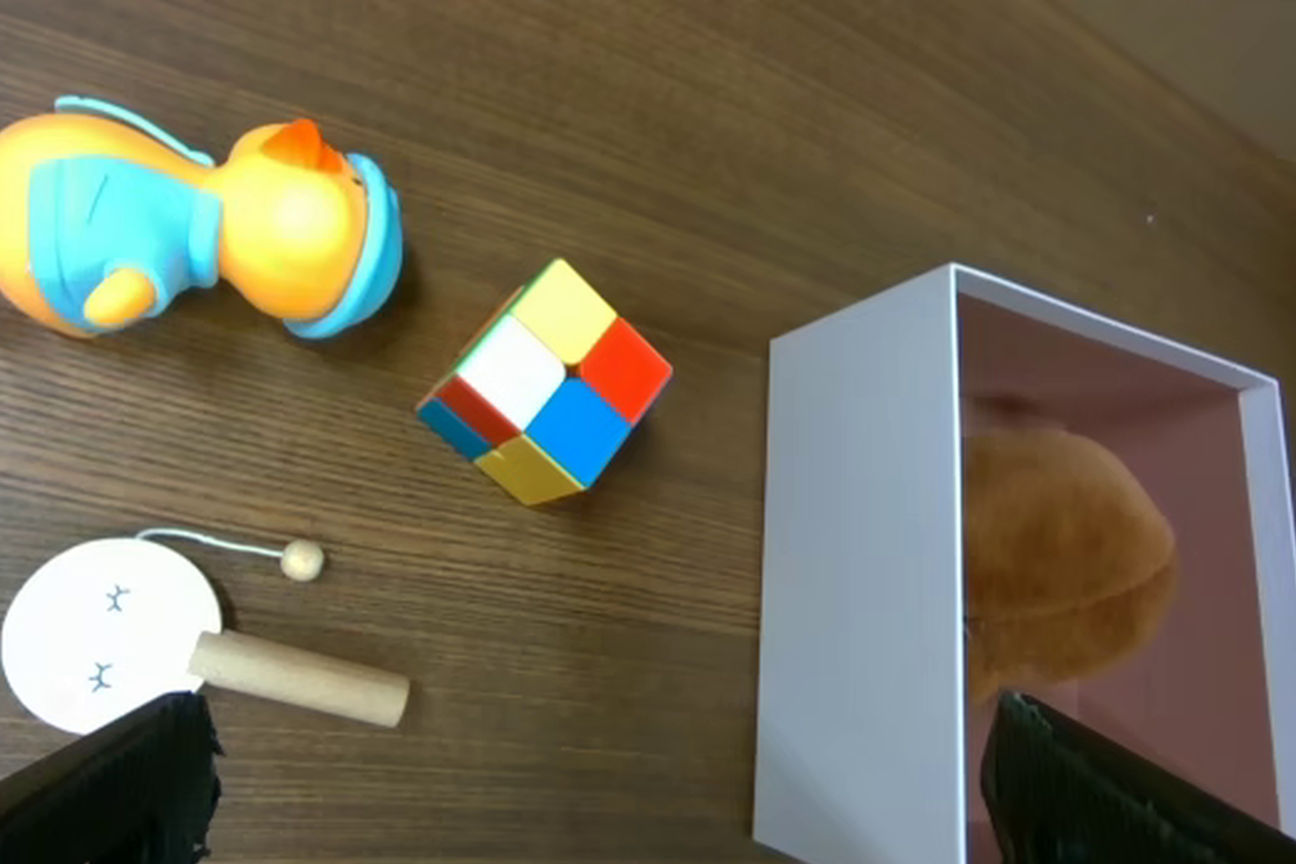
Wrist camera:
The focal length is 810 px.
Considering only width, is the colourful puzzle cube at (547, 393) too wide to pass between fingers opened to 0.036 metres?
Answer: Yes.
To get to the wooden handle in this view, which way must the colourful puzzle cube at (547, 393) slide, left or right?
Answer: left
Which direction, right or left, would a robot push the colourful puzzle cube at (547, 393) to get it to the small orange toy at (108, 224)?
Answer: left
Assuming the small orange toy stays put, should the wooden handle be carried down or up in the picture to reach it?
Answer: up
